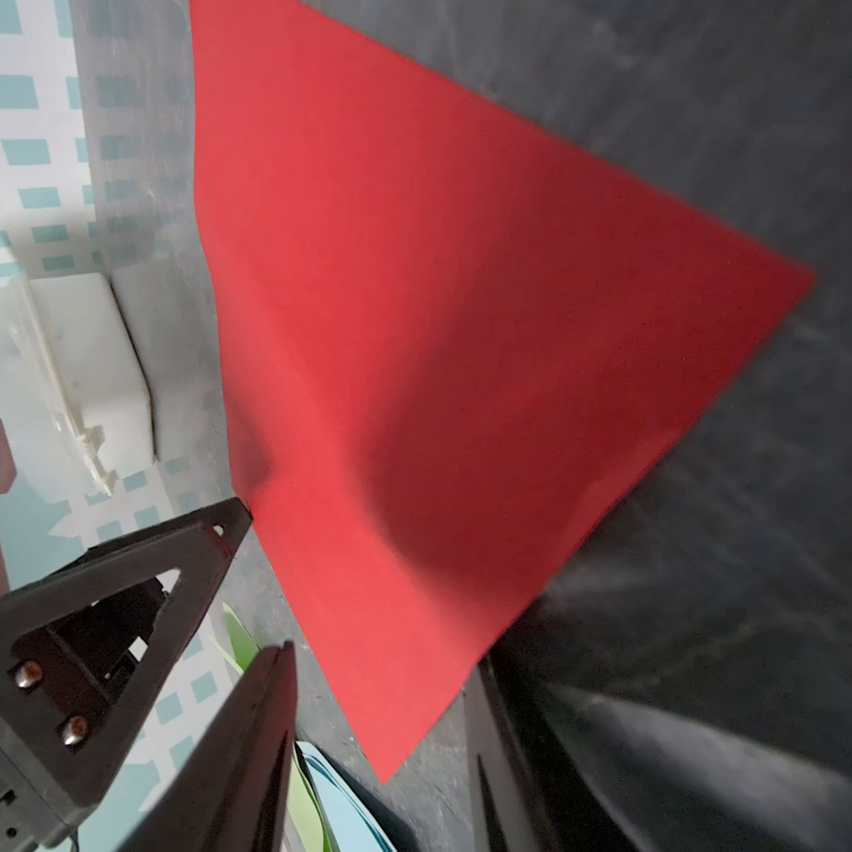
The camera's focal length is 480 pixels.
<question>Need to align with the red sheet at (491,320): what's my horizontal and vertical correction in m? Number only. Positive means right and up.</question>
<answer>0.017, 0.068</answer>
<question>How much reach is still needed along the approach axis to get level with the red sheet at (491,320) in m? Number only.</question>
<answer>0.006</answer>
